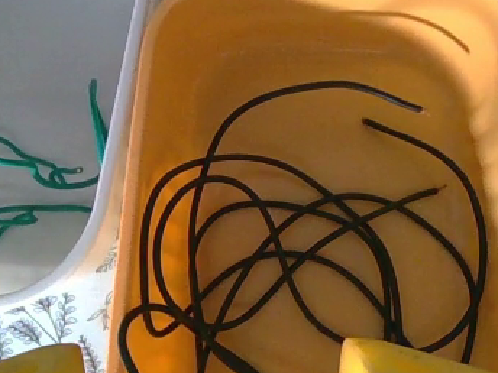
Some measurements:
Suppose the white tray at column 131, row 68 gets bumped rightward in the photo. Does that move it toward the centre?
yes
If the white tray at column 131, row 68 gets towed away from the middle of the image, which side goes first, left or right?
left
